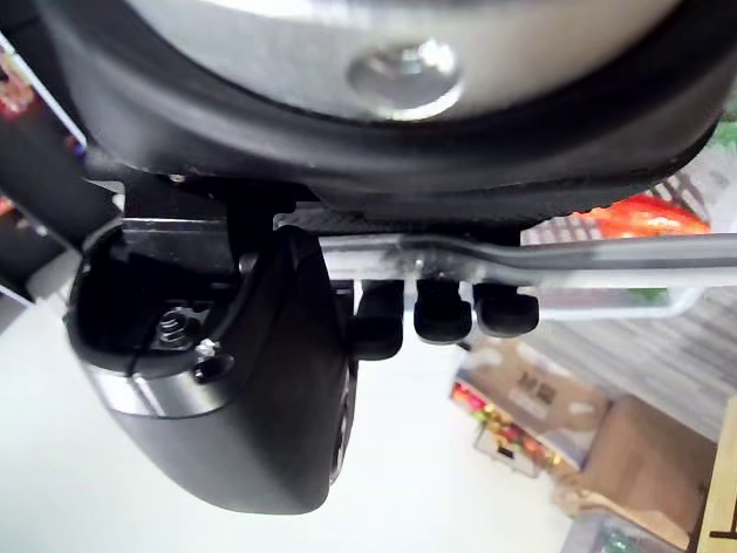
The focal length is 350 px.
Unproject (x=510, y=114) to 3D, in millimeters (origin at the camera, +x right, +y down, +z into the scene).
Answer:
(17, -20, 43)

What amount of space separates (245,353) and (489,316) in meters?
0.083

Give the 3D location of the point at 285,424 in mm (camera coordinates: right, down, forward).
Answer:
(-15, 27, 64)

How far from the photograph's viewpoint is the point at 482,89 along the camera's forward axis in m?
0.041

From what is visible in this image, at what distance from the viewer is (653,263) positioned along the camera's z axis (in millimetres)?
95

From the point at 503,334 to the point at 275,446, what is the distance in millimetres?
81

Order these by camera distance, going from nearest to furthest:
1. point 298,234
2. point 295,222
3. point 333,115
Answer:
point 333,115
point 298,234
point 295,222

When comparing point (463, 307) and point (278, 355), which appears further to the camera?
point (463, 307)

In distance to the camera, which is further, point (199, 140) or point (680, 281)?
point (680, 281)

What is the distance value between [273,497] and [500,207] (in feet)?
0.239

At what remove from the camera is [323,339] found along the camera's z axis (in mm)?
76

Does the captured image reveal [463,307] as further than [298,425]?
Yes

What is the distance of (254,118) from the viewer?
0.041 m

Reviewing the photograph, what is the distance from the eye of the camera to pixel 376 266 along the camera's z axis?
10.1cm

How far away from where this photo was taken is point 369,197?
5.7cm

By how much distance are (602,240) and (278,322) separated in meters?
0.088

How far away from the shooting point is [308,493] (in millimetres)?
80

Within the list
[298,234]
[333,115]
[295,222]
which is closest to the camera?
[333,115]

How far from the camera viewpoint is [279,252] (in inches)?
2.42

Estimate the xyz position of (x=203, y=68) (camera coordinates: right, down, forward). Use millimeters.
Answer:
(-18, -23, 40)

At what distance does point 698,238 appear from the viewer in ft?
0.325

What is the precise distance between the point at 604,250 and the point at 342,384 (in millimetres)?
79

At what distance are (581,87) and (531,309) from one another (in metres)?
0.083
